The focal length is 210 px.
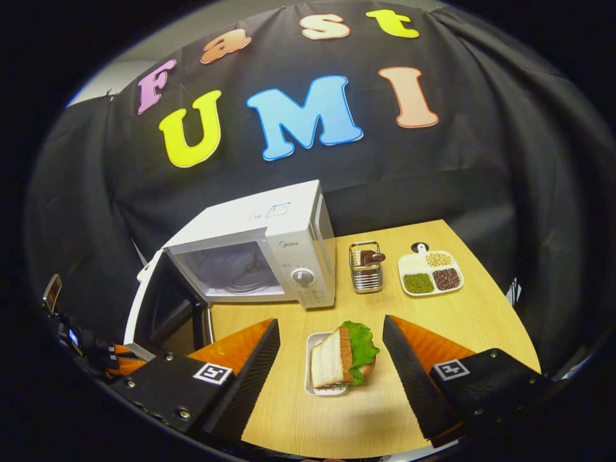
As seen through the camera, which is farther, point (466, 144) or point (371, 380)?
point (466, 144)

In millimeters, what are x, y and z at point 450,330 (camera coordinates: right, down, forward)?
(283, 231, 295)

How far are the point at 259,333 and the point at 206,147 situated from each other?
75.0 centimetres

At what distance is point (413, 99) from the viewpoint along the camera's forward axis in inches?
19.32

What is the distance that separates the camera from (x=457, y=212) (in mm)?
642

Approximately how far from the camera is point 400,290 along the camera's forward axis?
45.2 cm

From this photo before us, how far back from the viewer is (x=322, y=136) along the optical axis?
0.60 meters

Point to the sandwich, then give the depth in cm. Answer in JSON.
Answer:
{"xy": [344, 356], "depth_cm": 23.7}

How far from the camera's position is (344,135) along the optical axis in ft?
1.94

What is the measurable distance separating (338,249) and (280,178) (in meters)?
0.34

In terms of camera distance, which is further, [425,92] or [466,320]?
[425,92]

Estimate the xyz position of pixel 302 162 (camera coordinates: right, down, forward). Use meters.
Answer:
(-0.022, -0.259, 0.648)

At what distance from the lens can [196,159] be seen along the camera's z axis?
65.5cm

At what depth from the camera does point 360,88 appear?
0.50 m

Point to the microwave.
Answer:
[256,253]

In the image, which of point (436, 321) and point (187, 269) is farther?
point (187, 269)

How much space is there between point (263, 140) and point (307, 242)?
47.3cm

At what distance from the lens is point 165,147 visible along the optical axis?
2.055 ft

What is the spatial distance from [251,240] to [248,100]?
1.842 feet
